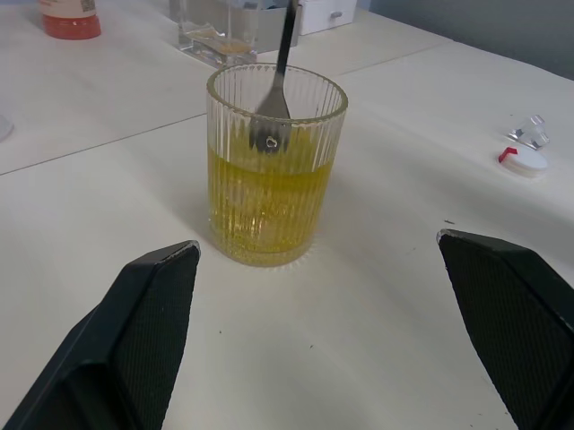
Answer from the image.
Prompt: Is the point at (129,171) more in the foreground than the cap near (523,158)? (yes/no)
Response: yes

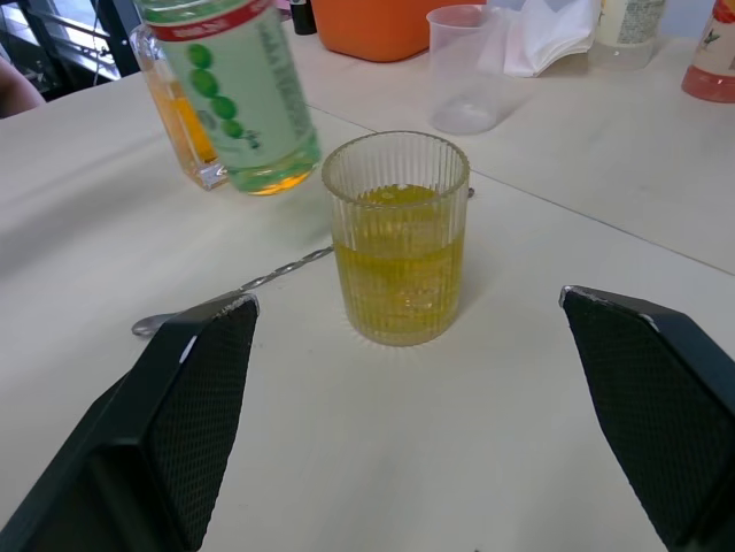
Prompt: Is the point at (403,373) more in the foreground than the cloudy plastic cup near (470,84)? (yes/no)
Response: yes

